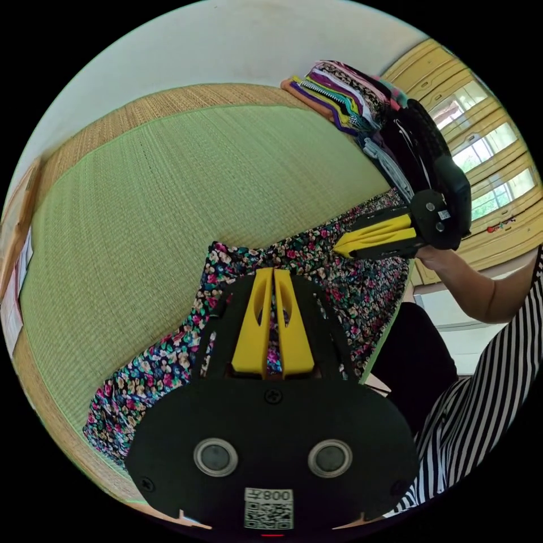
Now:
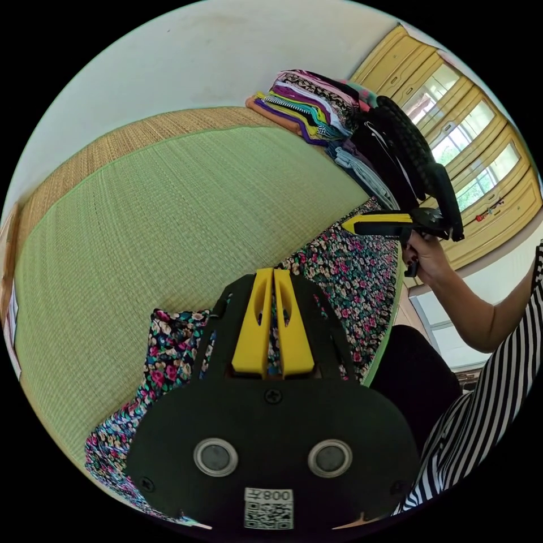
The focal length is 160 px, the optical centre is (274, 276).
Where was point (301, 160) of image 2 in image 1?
[334, 144]
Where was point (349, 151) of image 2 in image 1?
[377, 143]
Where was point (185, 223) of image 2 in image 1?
[240, 178]
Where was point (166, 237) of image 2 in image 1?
[223, 186]
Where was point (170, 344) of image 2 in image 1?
[227, 272]
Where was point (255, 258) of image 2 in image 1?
[300, 215]
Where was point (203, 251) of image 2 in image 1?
[257, 203]
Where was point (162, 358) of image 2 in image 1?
[218, 284]
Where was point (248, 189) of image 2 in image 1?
[291, 160]
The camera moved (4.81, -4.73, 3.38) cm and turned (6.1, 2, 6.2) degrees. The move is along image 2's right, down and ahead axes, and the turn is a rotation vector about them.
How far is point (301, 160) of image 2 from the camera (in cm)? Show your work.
Match in image 1: (334, 144)
Lens distortion: too large to triangulate
Depth ≈ 37.0 cm
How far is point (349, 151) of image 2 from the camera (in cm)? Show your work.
Match in image 1: (377, 143)
Lens distortion: too large to triangulate
Depth ≈ 38.6 cm
